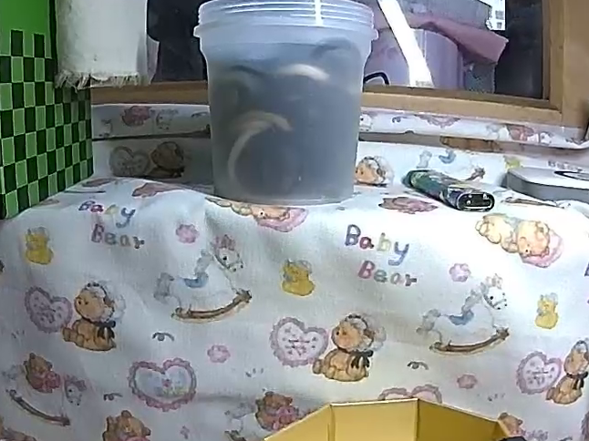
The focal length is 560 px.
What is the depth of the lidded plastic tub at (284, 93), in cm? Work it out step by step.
Actual size ≈ 7.8 cm
Edges: (208, 96), (360, 100)
Apparent size = √((360 − 208)² + (100 − 96)²) = 152 px
Distance = focal length × actual size ÷ apparent size = 560 × 7.8 ÷ 152 = 28.7 cm
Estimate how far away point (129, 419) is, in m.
0.300
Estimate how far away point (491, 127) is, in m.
0.352
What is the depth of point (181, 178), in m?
0.364
